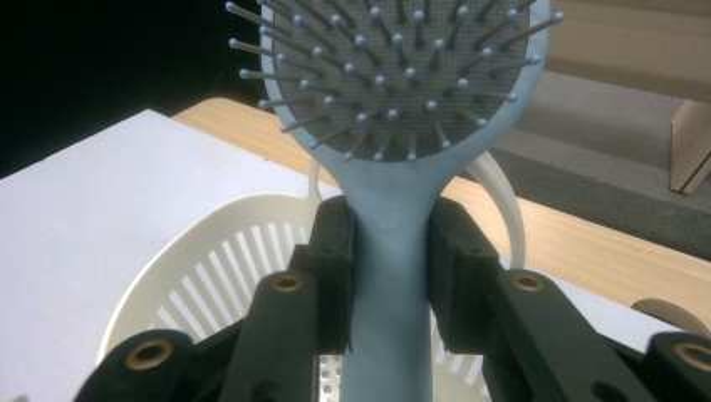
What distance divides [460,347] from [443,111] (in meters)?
0.054

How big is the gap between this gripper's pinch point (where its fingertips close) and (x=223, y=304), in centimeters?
11.6

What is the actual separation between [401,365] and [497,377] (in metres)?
0.027

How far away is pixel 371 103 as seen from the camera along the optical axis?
0.282ft

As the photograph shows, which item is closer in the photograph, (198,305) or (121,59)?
(198,305)

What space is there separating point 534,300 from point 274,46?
0.259 feet

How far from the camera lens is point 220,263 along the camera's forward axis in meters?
0.178

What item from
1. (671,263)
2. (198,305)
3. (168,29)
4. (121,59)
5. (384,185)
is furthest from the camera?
(168,29)

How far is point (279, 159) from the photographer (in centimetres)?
39.2

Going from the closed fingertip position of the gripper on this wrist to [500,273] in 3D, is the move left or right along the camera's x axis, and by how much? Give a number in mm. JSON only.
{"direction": "right", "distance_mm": 21}

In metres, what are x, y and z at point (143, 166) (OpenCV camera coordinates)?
(-0.211, -0.036, 0.363)

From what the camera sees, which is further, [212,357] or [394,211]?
[394,211]

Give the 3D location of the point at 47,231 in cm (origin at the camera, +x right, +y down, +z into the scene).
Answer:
(-25.4, 2.5, 29.9)

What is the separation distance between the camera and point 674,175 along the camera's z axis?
1.321 meters

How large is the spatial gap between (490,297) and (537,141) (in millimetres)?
1706

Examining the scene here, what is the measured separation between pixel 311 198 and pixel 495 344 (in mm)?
111

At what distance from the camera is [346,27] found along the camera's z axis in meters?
0.081

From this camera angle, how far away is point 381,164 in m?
0.089

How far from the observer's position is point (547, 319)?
6.0 centimetres

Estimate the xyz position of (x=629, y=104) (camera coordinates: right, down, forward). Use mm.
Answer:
(1376, -488, 1801)

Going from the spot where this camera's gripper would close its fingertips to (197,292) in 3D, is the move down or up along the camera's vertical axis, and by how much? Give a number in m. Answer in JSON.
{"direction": "down", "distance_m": 0.034}

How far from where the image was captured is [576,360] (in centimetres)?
5.1

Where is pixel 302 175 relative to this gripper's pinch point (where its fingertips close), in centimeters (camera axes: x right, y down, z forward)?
(-5.9, -3.5, 24.0)

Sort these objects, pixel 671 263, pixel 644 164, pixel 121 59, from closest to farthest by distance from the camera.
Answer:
1. pixel 671 263
2. pixel 121 59
3. pixel 644 164

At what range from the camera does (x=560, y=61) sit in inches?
51.54

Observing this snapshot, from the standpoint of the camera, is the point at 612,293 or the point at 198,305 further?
the point at 612,293

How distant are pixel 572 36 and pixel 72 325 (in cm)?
152.3
